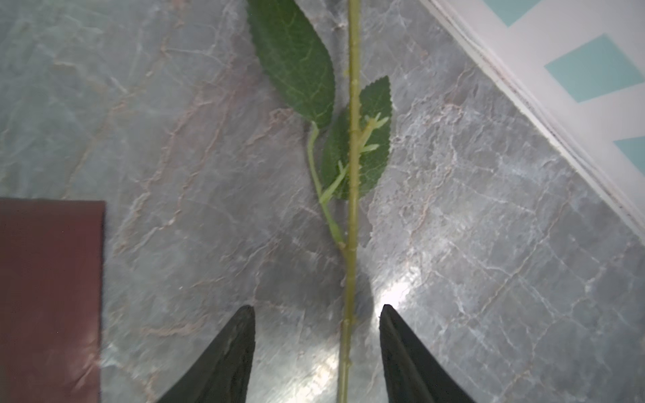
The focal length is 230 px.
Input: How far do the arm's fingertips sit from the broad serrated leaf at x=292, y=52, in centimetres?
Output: approx. 10.1 cm
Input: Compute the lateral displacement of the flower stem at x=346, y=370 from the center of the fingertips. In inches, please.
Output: 0.6 in right
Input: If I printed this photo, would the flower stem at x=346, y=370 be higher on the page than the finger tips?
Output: no
